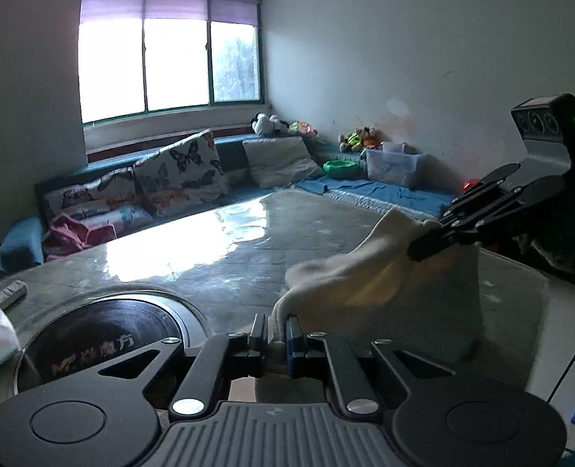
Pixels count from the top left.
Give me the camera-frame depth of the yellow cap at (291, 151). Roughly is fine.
I don't see the yellow cap anywhere in the frame.
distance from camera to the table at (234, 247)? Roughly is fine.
The camera is 52 cm from the table at (234, 247).
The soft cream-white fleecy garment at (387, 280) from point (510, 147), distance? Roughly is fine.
Estimated: 209 cm.
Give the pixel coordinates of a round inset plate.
(106, 340)
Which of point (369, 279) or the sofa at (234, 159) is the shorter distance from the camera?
Closer: point (369, 279)
